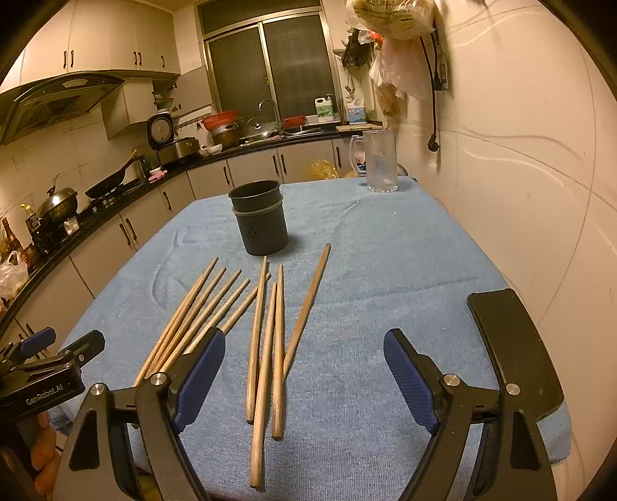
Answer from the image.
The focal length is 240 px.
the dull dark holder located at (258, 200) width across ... 7.0 centimeters
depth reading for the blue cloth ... 29.4 centimeters
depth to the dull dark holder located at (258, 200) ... 31.5 centimeters
